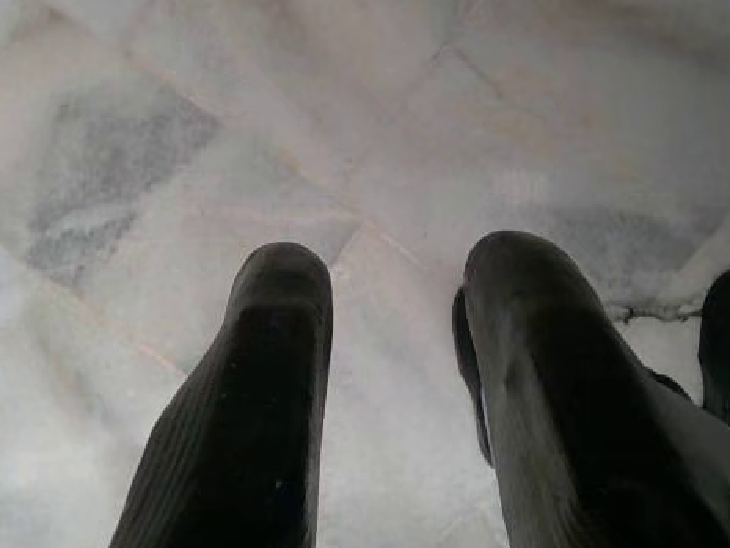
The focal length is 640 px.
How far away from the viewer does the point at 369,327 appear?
0.658 metres

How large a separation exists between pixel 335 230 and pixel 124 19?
1.028 ft

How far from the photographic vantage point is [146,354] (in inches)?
27.00

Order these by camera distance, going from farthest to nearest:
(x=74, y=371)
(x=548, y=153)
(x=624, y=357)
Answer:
(x=74, y=371) > (x=548, y=153) > (x=624, y=357)

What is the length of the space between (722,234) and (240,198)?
0.477 m

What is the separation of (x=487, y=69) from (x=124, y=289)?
43.9cm

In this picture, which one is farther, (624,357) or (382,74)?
(382,74)

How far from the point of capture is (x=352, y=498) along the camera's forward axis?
673 millimetres

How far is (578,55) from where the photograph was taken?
0.617 metres

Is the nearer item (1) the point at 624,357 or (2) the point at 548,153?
(1) the point at 624,357

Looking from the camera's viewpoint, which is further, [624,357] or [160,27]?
[160,27]

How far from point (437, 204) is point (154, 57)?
33.1 centimetres

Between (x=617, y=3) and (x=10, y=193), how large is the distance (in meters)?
0.658

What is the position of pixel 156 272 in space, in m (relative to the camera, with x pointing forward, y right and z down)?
(0.676, -0.221, -0.002)

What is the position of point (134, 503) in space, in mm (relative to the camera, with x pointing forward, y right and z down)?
(73, -26, 26)

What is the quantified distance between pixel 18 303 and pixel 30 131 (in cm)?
18.8

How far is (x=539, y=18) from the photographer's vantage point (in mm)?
617

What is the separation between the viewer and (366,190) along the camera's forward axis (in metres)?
0.646

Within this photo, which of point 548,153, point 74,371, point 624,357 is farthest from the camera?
point 74,371

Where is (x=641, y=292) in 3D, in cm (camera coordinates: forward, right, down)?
(63.2, 27.0, 1.8)

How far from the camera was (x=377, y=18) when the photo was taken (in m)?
0.631

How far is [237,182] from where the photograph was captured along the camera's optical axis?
658mm

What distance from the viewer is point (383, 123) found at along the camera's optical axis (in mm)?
638
